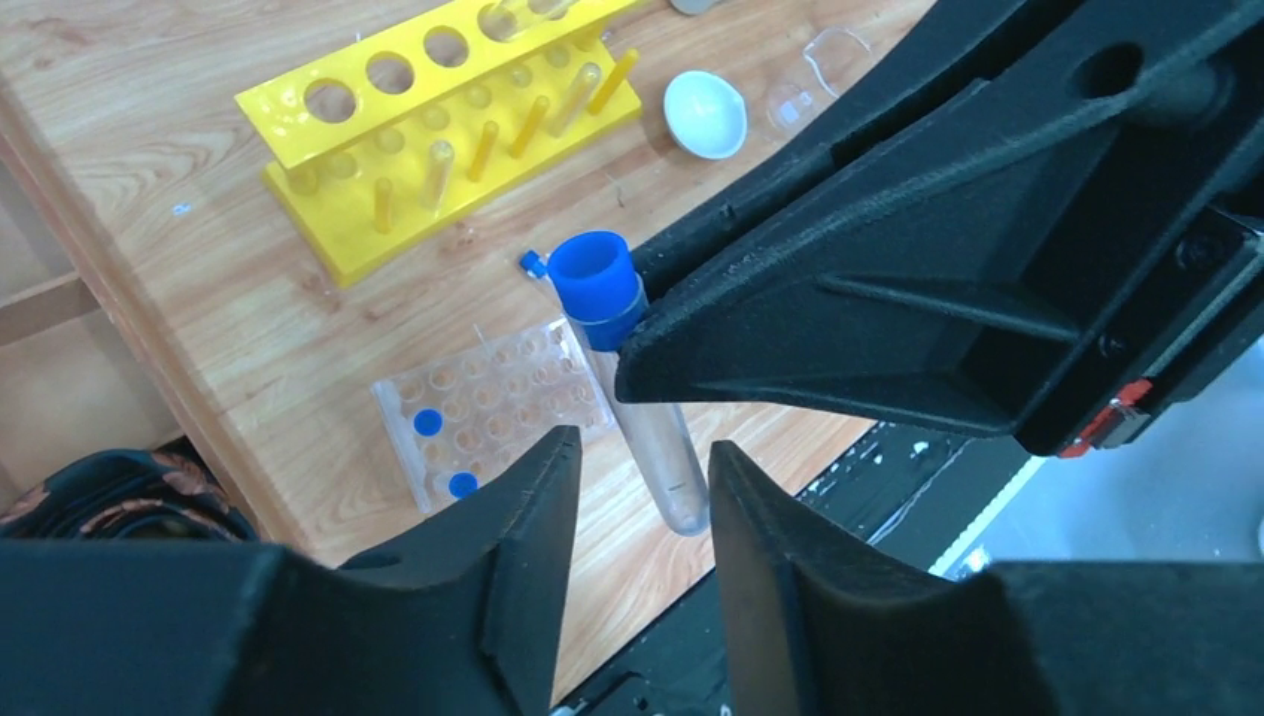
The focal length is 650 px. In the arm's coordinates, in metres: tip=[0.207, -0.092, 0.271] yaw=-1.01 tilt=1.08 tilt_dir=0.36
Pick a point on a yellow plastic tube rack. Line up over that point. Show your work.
Yellow plastic tube rack: pixel (397, 160)
Where the gripper would land: (640, 444)
Offset right in the image ≈ -0.069 m
Offset up in the image ≈ 0.174 m
Image right, in the arm's axes = (cos(yaw), sin(yaw)) = (cos(-1.01), sin(-1.01)) = (0.532, -0.847)
Image up, in the arm's axes = (-sin(yaw), cos(yaw)) = (0.847, 0.532)
Move = offset right · image right + offset up · image up = -0.069 · (0.532, -0.847) + 0.174 · (0.847, 0.532) = (0.111, 0.151) m
Target = tip + move = (0.207, -0.092) + (0.111, 0.151) = (0.318, 0.059) m
Length of the move = √(0.111² + 0.151²) = 0.187 m
Lined up before moving (within 0.02 m)? 0.187 ≥ 0.02, so no
